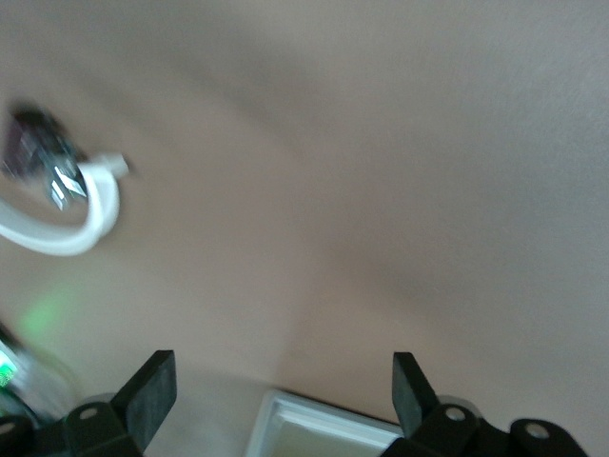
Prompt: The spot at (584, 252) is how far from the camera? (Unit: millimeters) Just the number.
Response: 282

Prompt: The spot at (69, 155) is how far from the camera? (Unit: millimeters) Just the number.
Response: 304

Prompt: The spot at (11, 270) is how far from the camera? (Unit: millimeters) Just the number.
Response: 426

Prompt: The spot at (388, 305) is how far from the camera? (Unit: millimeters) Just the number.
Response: 351

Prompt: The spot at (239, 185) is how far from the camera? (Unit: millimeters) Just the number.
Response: 303

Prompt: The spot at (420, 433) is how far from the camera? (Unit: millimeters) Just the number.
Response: 94

